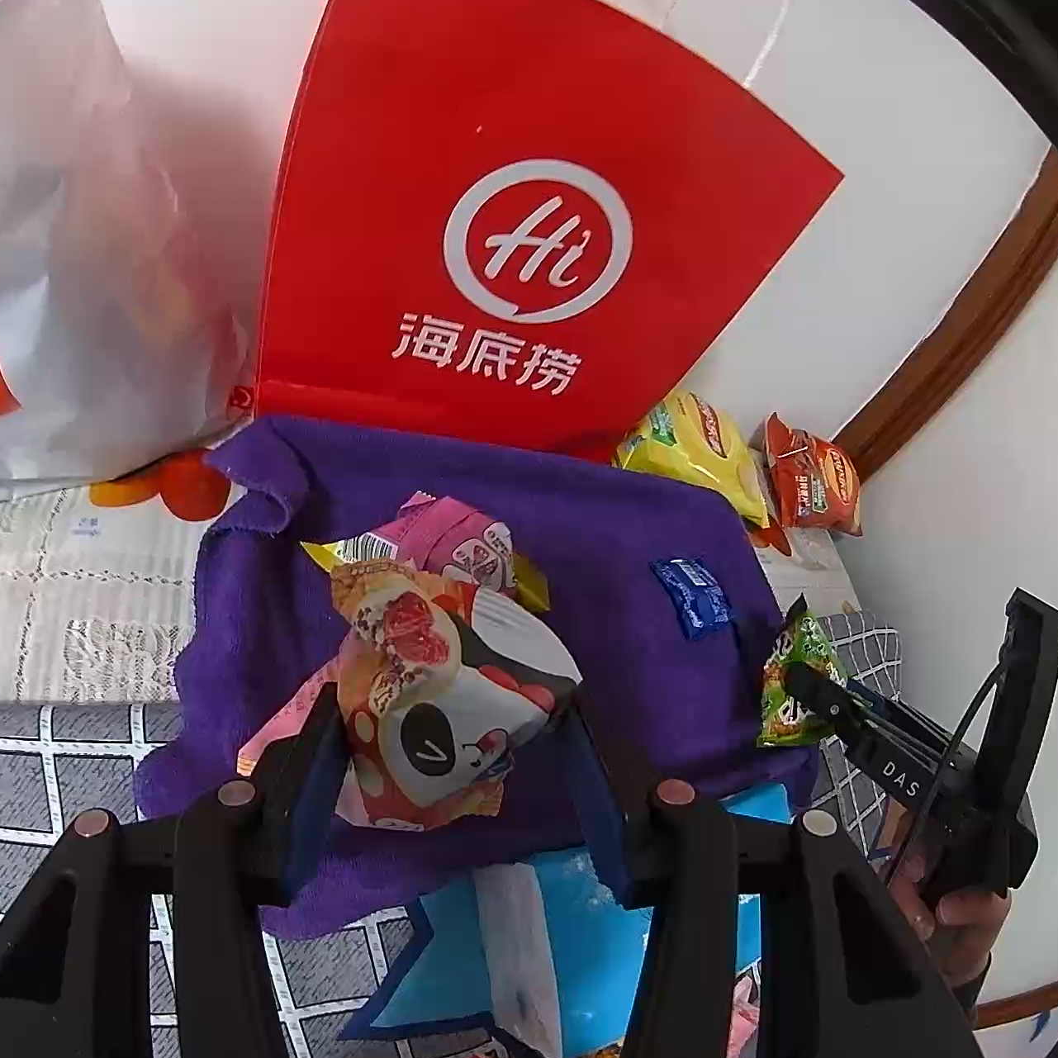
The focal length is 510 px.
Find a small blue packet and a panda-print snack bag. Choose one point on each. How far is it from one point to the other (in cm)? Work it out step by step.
Small blue packet: pixel (703, 609), depth ≈ 29.4 cm
Panda-print snack bag: pixel (451, 676), depth ≈ 9.3 cm
Gap across the image ≈ 15.8 cm
Depth gap = 29.4 - 9.3 = 20.1 cm
Total distance = √(gap across the image² + depth gap²) = √(15.8² + 20.1²) = 25.6 cm
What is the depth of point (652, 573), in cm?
31.3
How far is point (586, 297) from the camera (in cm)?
20.8
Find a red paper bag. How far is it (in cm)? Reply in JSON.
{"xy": [529, 206], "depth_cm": 16.7}
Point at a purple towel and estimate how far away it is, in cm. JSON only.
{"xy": [588, 524], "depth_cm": 31.3}
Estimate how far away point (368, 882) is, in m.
0.15
